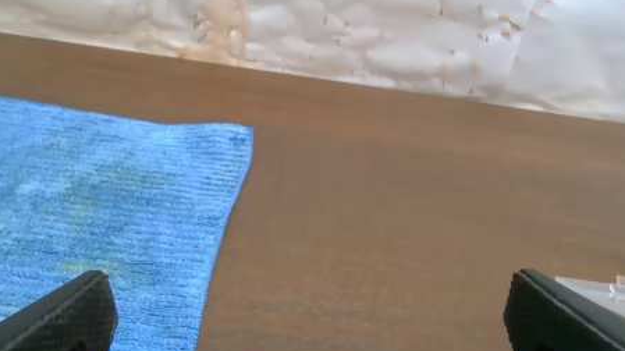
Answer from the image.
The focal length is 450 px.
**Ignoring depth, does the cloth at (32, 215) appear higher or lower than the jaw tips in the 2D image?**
The cloth at (32, 215) is higher in the 2D image.

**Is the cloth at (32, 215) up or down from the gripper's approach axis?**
Move down.

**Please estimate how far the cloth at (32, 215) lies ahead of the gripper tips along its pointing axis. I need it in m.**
About 0.178 metres along the axis.

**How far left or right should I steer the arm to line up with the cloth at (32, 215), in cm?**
Best guess: 20.3 centimetres left.

